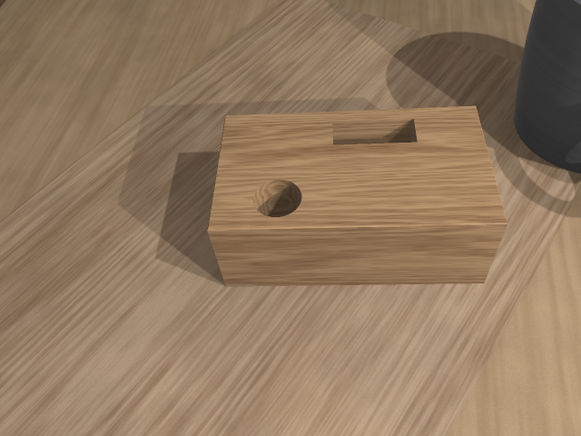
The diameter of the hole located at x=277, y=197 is 0.02 m.
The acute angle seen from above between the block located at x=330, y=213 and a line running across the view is 2°.
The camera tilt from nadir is 38°.
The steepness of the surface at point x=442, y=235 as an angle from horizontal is 90°.
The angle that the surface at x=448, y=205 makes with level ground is 0°.
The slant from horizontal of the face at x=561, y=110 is 85°.
